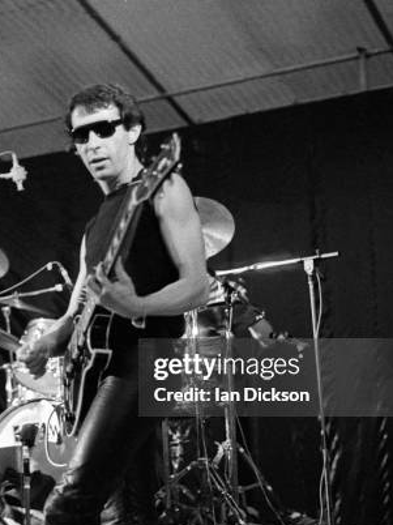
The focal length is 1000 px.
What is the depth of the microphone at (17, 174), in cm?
594.1
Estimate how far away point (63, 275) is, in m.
7.34
